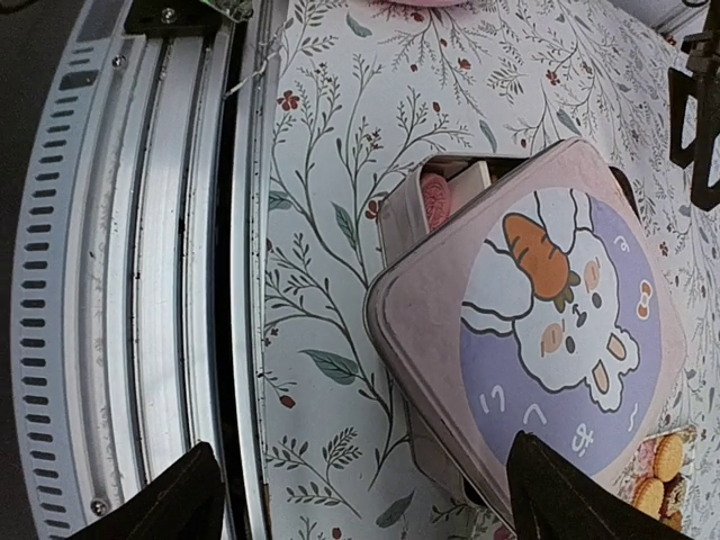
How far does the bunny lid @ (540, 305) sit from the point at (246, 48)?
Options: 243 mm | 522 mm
243 mm
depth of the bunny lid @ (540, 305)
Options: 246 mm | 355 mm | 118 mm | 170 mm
170 mm
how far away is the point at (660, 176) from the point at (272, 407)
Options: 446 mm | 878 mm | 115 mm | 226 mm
446 mm
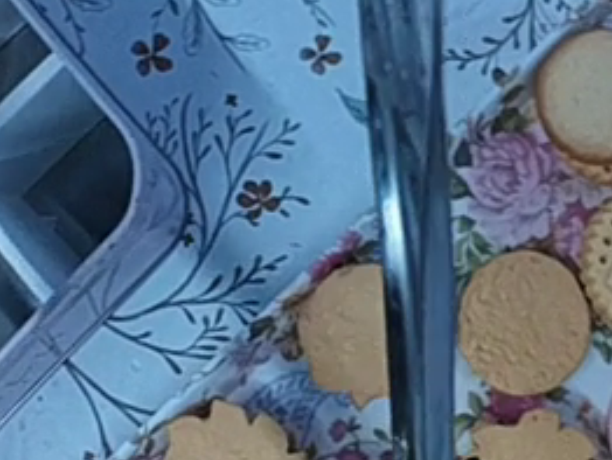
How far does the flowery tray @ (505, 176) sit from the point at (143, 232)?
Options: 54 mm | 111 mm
111 mm
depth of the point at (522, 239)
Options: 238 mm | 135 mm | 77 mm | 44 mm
238 mm
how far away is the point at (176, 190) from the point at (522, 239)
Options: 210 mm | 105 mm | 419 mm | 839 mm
105 mm
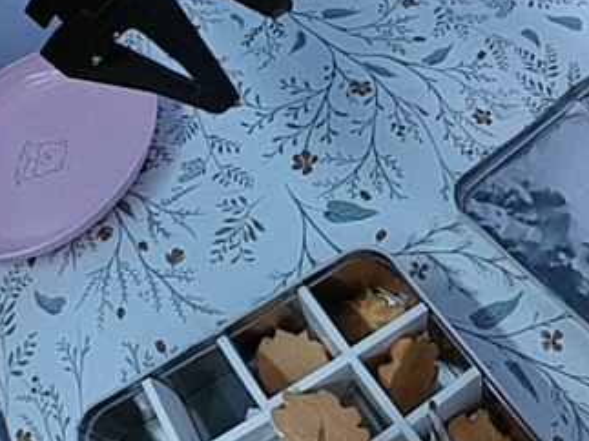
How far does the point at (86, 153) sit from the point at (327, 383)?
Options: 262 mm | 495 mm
262 mm
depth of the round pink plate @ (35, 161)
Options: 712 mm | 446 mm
446 mm
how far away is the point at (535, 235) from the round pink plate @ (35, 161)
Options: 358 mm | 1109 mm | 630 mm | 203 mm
358 mm
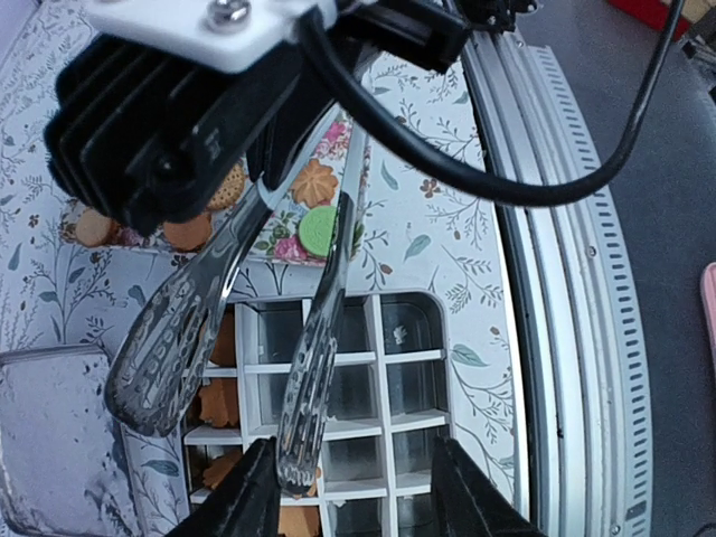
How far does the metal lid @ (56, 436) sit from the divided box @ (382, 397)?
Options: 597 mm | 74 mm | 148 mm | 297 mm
297 mm
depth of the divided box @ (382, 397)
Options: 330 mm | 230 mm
230 mm
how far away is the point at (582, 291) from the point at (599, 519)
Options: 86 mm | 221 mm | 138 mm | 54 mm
221 mm
